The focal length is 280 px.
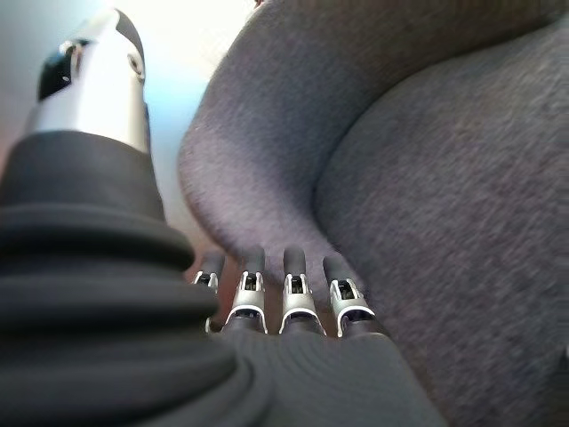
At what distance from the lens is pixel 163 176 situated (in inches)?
36.90

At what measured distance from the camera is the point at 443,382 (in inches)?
11.63

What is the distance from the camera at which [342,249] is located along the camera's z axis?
51.1 cm

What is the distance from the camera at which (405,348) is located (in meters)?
0.338

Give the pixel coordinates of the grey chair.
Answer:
(427, 205)

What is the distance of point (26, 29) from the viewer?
83.2 centimetres

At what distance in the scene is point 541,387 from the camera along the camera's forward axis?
26.2 cm

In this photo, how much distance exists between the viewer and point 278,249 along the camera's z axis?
0.414 m
